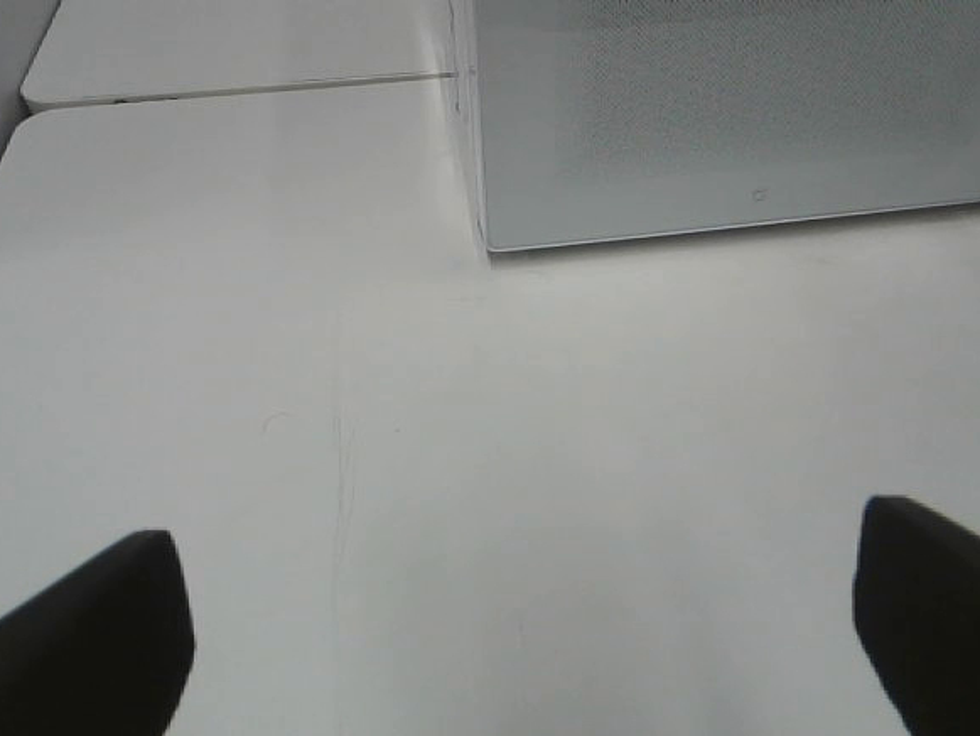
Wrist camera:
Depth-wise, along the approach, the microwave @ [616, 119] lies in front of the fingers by 37 cm.
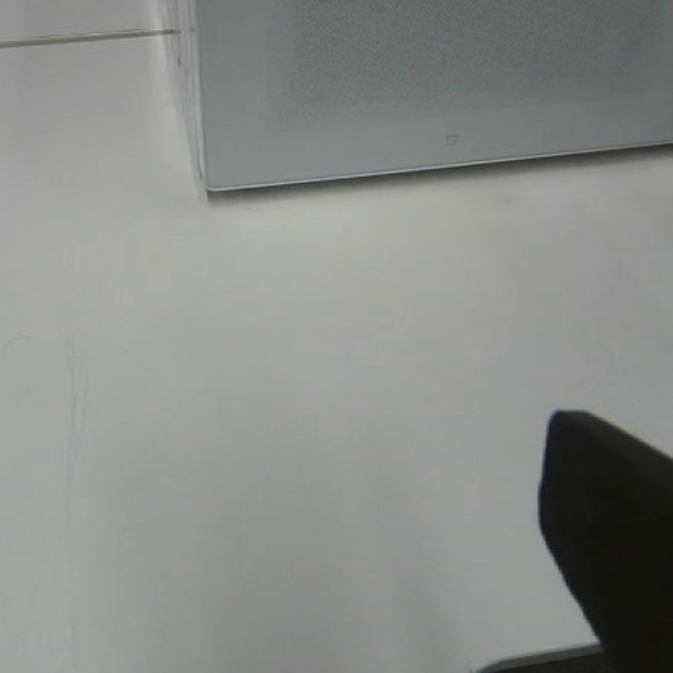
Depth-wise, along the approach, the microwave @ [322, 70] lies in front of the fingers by 37 cm.
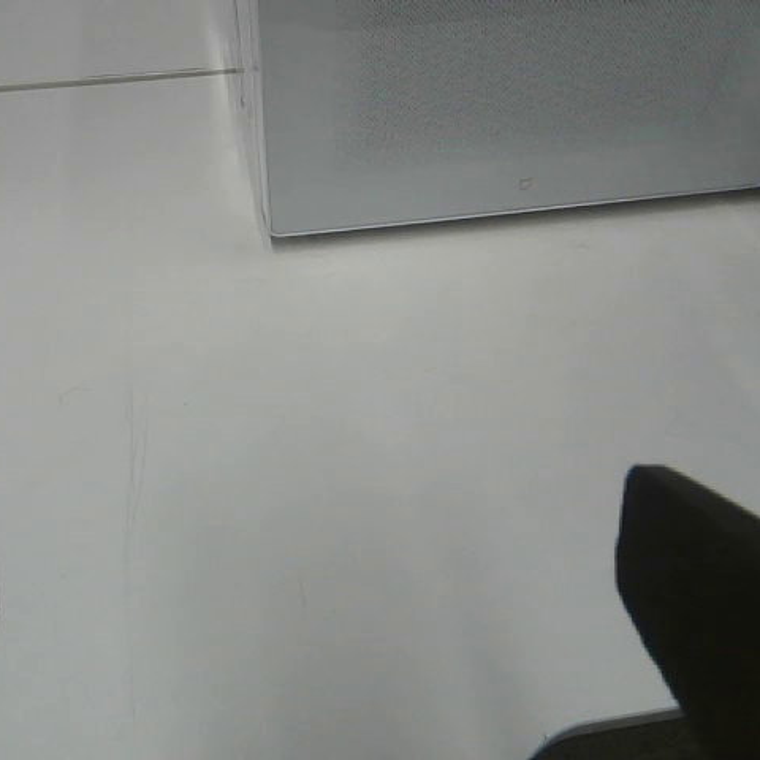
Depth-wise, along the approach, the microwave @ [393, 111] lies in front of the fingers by 37 cm.
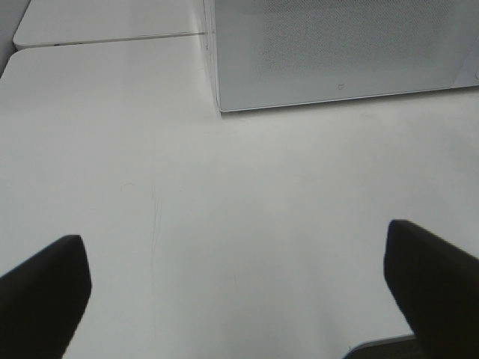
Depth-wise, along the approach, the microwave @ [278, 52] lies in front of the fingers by 38 cm.
